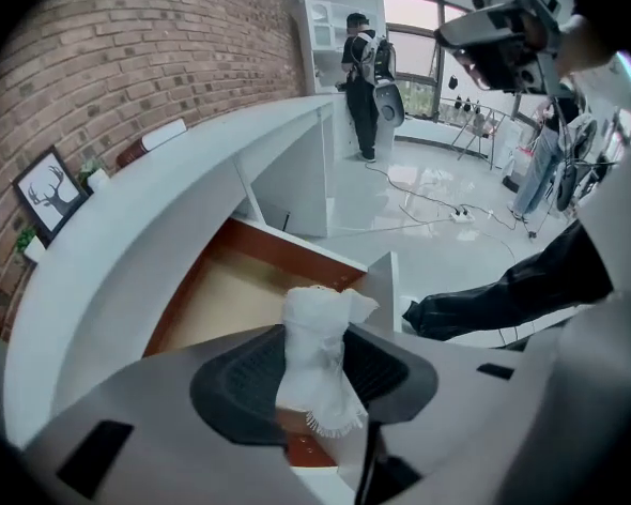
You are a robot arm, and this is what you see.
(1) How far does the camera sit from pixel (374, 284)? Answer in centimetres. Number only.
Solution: 23.3
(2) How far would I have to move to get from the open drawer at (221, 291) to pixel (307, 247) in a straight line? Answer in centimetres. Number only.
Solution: 16.9
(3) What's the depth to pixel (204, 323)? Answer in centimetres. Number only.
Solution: 22.0
